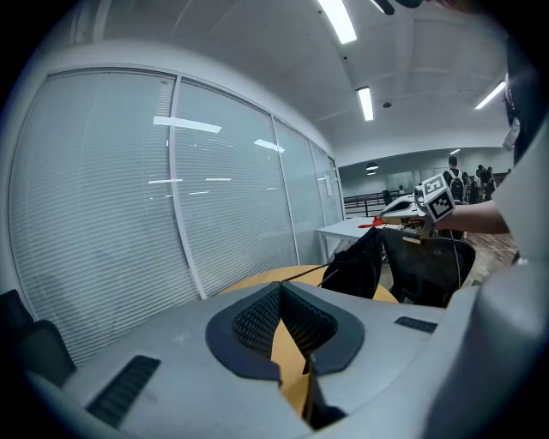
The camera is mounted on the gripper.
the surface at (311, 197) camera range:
6.5 feet
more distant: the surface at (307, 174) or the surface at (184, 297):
The surface at (307, 174)
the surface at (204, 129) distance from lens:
2.4 feet
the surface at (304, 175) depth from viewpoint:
6.1 feet
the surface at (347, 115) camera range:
8.4 feet
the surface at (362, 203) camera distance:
13.2 feet
